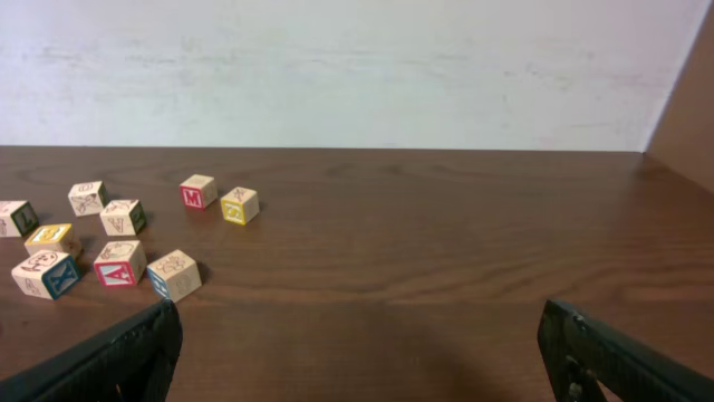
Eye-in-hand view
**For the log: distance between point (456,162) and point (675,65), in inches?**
About 15.1 in.

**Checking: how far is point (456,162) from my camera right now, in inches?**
About 23.0 in.

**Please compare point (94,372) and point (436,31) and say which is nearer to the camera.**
Point (94,372).

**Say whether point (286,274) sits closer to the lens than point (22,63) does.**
Yes.

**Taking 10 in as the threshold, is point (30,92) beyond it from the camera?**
Yes.

